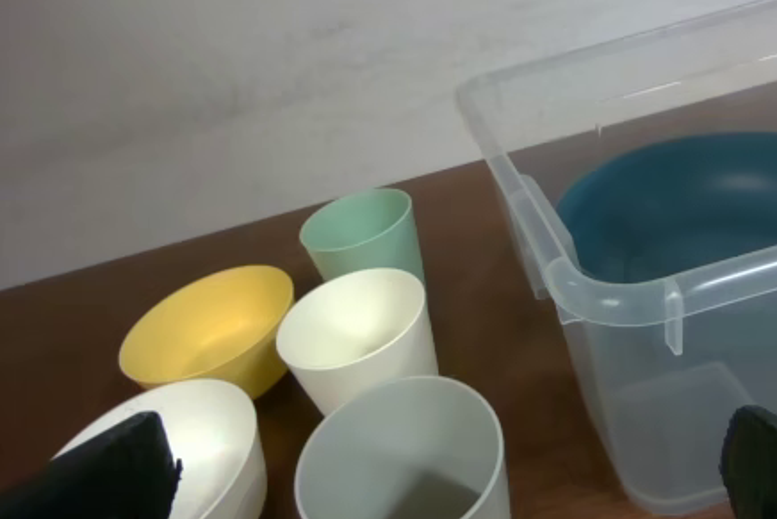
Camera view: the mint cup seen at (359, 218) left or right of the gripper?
I'd say left.
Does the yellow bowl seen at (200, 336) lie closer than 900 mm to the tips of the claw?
yes
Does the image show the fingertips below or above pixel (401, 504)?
In the image, the fingertips are above pixel (401, 504).
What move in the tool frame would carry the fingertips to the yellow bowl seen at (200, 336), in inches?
Move 7.5 in left, 7.2 in down and 11.1 in forward.
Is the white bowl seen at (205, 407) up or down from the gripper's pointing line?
To aim directly at the white bowl seen at (205, 407), the end effector must shift, in its own frame, down.
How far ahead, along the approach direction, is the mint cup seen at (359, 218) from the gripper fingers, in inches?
It's 11.6 in.
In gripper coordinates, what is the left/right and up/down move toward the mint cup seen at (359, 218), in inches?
Aligning the claw with the mint cup seen at (359, 218) in the gripper's own frame takes 2.6 in left and 3.7 in down.
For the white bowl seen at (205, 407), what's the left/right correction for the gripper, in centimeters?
14.1 cm left or so.
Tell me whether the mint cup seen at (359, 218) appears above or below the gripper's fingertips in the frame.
The mint cup seen at (359, 218) appears above the gripper's fingertips in the frame.
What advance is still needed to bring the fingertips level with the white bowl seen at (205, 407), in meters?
Close to 0.180 m.
